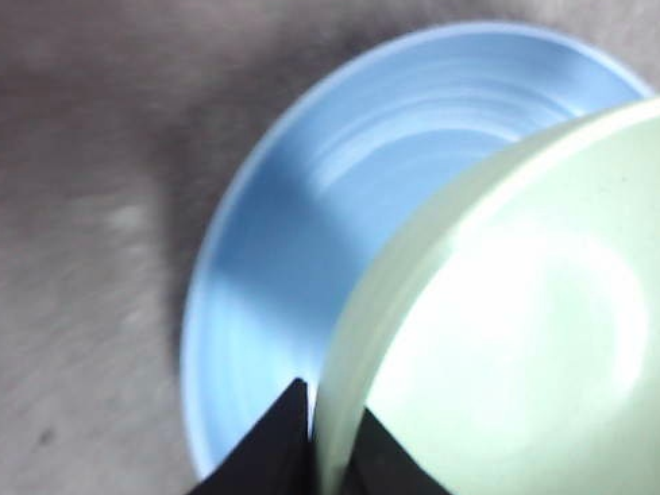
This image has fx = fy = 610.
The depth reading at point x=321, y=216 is 19.8 cm.
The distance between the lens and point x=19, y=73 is 17.3 cm.
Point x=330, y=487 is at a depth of 8.8 cm.
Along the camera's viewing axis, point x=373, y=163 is 20.2 cm out.
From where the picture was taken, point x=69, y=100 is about 17.7 cm away.
